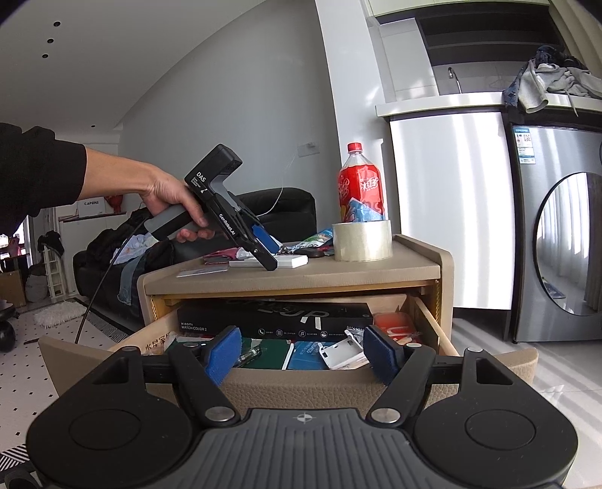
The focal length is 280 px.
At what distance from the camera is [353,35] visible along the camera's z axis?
40.22 inches

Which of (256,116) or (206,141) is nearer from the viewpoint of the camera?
(256,116)

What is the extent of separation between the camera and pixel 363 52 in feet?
3.380

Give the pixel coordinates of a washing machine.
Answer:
(564, 244)

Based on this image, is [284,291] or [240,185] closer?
[284,291]

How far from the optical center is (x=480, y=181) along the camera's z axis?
826 mm

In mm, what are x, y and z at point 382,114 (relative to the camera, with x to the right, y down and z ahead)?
(321, -609, 968)

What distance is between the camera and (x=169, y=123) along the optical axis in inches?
104.26

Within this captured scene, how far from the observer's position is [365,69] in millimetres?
1052

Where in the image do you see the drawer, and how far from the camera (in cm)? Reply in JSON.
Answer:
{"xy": [339, 384], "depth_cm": 12.4}

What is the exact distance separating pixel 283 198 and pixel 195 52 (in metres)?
2.272

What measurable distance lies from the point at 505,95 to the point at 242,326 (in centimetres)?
110.7

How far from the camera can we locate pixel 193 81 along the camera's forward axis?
90.72 inches

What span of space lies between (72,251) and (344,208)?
4.206 m

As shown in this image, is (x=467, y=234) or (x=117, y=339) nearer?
(x=467, y=234)

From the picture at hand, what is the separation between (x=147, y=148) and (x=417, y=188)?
3431mm

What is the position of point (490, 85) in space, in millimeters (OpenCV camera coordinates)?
(1088, -1049, 1092)

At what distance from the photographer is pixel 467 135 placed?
807 mm

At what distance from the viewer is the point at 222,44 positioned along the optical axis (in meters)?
2.007

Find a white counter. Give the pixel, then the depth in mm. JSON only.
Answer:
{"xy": [444, 165], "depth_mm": 890}

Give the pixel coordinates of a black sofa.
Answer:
[195,249]
